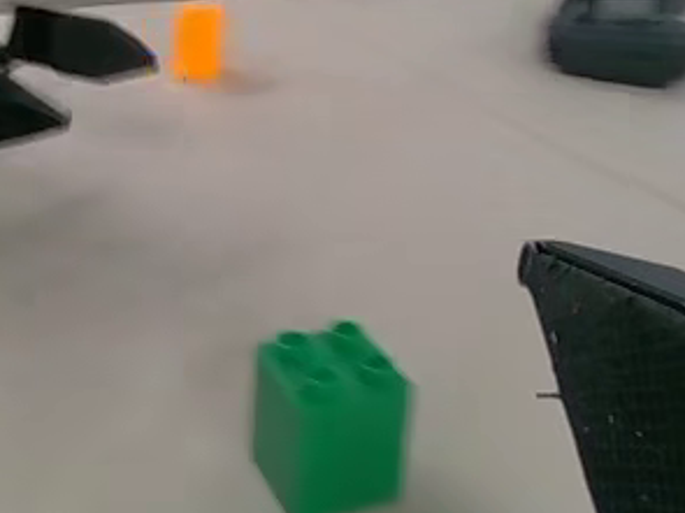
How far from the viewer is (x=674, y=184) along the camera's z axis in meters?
0.462

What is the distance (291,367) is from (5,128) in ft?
0.614

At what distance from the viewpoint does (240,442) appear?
0.269 metres

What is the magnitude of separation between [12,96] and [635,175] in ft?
0.967

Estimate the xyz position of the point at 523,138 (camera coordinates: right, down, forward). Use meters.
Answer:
(0.093, -0.063, 0.504)

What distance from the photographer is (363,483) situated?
0.806 ft

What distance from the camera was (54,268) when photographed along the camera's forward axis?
0.342 meters

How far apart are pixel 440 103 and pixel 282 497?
1.131 feet

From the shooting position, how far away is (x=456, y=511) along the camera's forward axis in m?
0.254

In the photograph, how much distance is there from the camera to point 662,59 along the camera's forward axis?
591mm

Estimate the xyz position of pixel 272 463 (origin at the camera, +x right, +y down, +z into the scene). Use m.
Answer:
(-0.019, 0.055, 0.250)

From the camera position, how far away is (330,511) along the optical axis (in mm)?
245

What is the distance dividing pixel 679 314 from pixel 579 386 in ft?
0.064

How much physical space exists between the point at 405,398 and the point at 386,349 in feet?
0.250

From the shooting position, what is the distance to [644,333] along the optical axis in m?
0.087

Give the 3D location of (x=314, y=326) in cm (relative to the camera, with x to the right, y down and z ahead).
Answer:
(-1.0, 2.4, 32.3)

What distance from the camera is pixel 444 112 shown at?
0.531 m
